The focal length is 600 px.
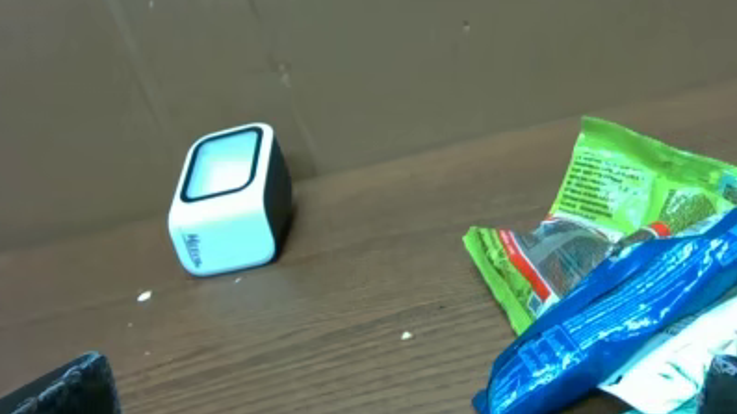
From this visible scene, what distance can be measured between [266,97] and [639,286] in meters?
0.444

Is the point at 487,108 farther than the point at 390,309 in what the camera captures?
Yes

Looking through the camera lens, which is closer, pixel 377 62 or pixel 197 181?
pixel 197 181

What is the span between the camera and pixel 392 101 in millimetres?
615

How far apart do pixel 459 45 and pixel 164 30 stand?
29.5 centimetres

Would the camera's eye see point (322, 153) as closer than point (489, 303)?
No

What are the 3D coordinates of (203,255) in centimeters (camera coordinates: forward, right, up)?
(53.1, -14.1, -4.1)

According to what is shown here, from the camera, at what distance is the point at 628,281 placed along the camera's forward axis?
294 millimetres

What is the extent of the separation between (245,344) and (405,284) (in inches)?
4.75

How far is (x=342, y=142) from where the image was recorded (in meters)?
0.645

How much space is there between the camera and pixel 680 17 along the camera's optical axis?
1.765 feet

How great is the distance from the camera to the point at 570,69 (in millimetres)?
576

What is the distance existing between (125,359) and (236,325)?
8.9 cm

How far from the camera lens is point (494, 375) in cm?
29.8

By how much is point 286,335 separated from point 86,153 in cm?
39.1

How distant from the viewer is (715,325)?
264 mm

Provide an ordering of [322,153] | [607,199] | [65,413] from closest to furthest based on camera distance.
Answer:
[65,413] < [607,199] < [322,153]

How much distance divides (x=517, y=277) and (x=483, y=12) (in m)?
0.299

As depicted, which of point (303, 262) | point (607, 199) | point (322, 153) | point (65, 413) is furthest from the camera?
point (322, 153)

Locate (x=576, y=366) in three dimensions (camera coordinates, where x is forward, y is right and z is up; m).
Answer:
(0.276, 0.096, -0.073)

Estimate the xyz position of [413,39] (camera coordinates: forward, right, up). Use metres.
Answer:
(0.580, 0.044, 0.164)

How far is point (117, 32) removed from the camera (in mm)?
611

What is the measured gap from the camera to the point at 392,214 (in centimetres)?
53.9
